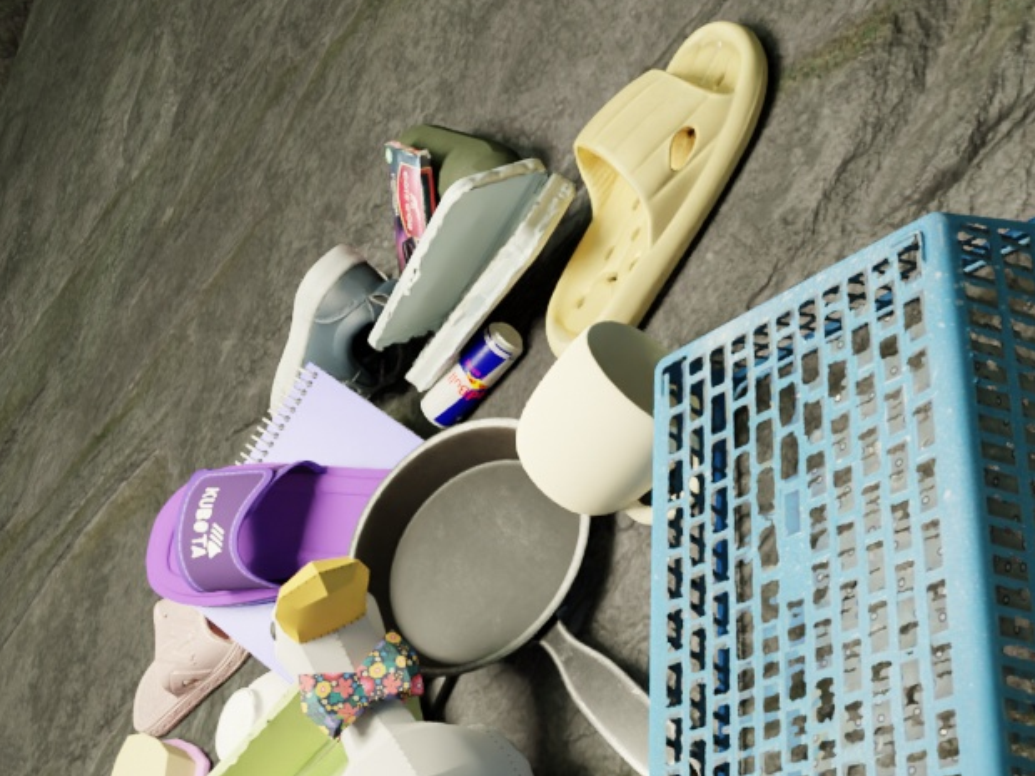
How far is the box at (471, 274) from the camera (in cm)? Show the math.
Opposite edges: (560, 174), (406, 379)
True size across the line of sight ≈ 19.2 cm
Apparent size = √((560 - 406)² + (379 - 174)²) = 256 px
Focal length ≈ 1530 px
Distance from the camera = focal length · true size / apparent size = 1530 · 19.2 / 256 = 114.8 cm
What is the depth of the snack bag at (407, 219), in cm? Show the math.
Opposite edges: (385, 144), (402, 279)
True size across the line of sight ≈ 11.1 cm
Apparent size = √((402 - 385)² + (279 - 144)²) = 136 px
Distance from the camera = focal length · true size / apparent size = 1530 · 11.1 / 136 = 124.9 cm
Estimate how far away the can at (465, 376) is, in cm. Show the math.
Opposite edges: (516, 329), (429, 422)
True size across the line of sight ≈ 9.7 cm
Apparent size = √((516 - 429)² + (422 - 329)²) = 127 px
Distance from the camera = focal length · true size / apparent size = 1530 · 9.7 / 127 = 116.9 cm
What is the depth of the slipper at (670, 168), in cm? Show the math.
Opposite edges: (745, 28), (548, 345)
True size across the line of sight ≈ 25.4 cm
Apparent size = √((745 - 548)² + (345 - 28)²) = 373 px
Distance from the camera = focal length · true size / apparent size = 1530 · 25.4 / 373 = 104.2 cm
